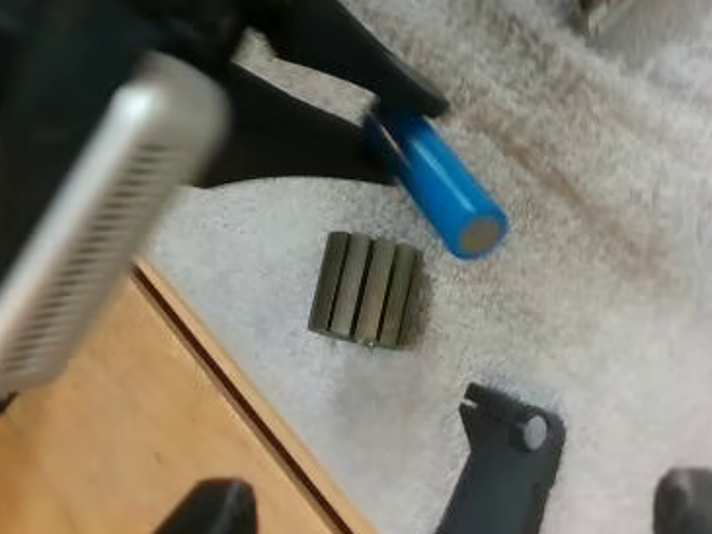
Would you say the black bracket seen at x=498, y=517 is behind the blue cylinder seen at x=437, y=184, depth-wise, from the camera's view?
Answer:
yes
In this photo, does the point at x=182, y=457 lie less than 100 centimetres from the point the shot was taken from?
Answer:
yes
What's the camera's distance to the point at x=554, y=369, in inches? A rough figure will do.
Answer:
18 inches
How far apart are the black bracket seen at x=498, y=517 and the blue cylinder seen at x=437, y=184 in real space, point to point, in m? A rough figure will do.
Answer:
0.16 metres
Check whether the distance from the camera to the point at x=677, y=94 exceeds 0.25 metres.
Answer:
yes
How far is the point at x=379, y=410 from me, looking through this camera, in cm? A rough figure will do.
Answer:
49 centimetres
